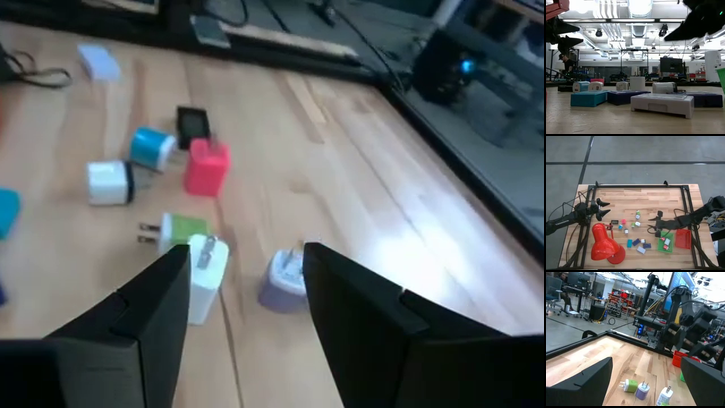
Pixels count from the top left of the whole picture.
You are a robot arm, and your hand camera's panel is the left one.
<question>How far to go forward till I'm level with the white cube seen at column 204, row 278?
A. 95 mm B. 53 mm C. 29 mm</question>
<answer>A</answer>
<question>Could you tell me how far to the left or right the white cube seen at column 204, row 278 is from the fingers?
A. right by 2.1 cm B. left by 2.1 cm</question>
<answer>B</answer>
